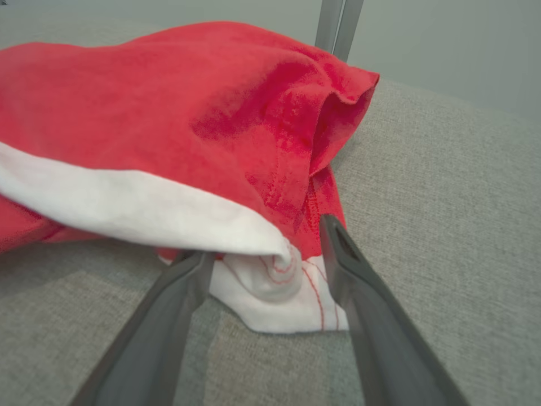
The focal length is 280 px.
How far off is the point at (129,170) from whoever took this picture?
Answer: 8.8 centimeters.
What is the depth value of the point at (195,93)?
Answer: 10.2 centimeters.
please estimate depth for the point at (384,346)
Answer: 6.4 centimeters.
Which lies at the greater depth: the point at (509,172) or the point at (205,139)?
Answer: The point at (509,172).
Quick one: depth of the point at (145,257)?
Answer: 11.9 centimeters.
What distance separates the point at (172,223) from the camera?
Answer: 8.4 centimeters.
